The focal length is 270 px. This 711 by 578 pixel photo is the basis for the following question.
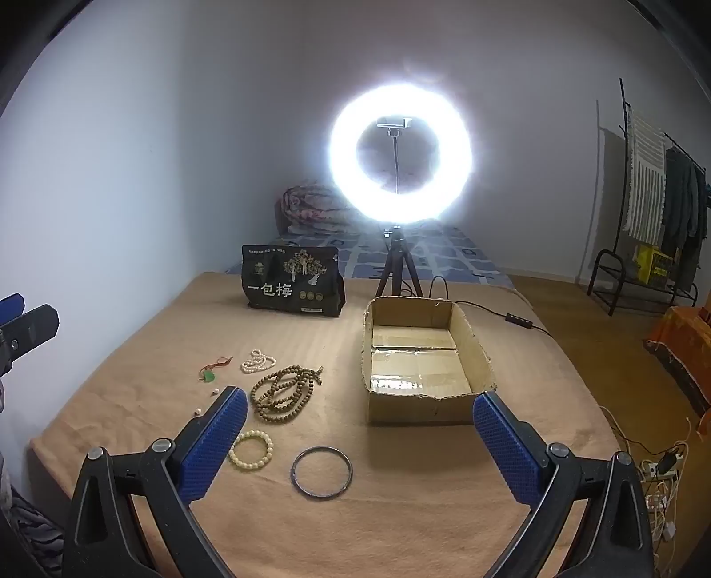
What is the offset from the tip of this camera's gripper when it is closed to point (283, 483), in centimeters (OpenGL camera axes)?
(-8.6, -16.2, -12.5)

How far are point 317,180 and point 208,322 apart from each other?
0.95 meters

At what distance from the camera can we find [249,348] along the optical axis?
1.570 feet

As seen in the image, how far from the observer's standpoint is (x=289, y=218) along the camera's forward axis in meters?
1.29

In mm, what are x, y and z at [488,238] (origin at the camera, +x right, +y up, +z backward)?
(914, 492, -1718)

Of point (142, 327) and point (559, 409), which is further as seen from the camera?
point (142, 327)

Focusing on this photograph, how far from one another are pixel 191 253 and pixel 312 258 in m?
0.45

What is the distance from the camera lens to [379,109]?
408 mm

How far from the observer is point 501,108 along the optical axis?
4.138ft

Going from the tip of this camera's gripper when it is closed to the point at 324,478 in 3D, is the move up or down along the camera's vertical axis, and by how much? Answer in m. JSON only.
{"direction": "down", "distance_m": 0.156}

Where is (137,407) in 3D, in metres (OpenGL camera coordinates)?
(-0.363, -0.163, -0.316)

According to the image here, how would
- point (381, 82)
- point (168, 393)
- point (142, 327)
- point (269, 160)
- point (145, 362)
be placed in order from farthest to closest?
point (381, 82) > point (269, 160) > point (142, 327) > point (145, 362) > point (168, 393)

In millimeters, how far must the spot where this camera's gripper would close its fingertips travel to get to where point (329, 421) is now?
244

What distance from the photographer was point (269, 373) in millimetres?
423

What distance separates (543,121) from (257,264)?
6.659 feet

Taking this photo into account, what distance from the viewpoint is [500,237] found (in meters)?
1.70

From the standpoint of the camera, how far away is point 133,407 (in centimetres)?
31.5

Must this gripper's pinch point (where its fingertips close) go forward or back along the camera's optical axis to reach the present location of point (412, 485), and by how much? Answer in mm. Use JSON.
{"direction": "forward", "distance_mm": 127}

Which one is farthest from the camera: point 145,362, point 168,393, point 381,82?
point 381,82

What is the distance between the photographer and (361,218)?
1283 millimetres

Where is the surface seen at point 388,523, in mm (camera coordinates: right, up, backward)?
(31, -221, -215)

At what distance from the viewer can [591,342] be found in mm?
1032

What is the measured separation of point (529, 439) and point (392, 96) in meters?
0.53

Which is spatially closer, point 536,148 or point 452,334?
point 452,334

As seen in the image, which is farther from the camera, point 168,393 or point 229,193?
point 229,193

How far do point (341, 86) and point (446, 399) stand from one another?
5.886 ft

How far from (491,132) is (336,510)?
1992 mm
